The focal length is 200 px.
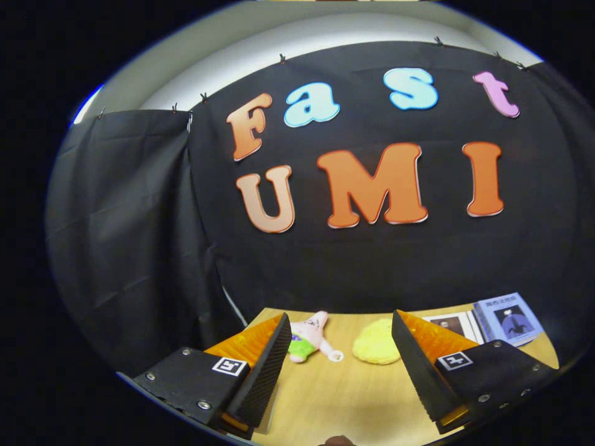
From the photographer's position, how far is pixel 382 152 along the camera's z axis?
0.594m

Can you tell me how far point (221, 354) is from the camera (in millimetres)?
86

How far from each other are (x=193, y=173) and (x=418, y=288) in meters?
1.315

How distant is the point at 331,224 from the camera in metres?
0.749

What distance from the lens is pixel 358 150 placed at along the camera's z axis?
0.632 m

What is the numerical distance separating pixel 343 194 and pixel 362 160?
15.3 centimetres

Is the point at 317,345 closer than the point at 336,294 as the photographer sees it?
Yes

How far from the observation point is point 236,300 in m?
1.086

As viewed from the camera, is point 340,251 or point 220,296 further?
point 220,296

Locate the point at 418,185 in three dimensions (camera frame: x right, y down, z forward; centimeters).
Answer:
(38.3, -14.6, 56.2)

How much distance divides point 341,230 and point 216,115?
3.310 feet

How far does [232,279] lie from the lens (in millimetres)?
1067

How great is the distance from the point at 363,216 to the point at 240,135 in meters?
0.720

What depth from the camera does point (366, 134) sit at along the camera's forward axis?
1.987 ft

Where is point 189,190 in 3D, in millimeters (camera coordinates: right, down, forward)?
(-607, -206, 1003)

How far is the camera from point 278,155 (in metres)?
0.795

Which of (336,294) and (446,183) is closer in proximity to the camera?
(446,183)
